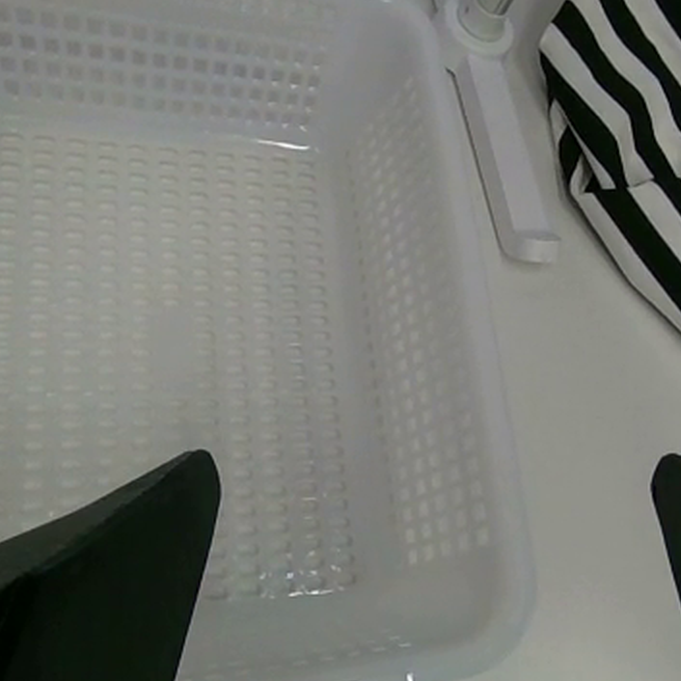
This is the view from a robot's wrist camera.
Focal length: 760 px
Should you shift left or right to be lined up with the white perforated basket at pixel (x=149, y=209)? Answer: left
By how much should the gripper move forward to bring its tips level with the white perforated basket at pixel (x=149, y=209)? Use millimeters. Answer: 251
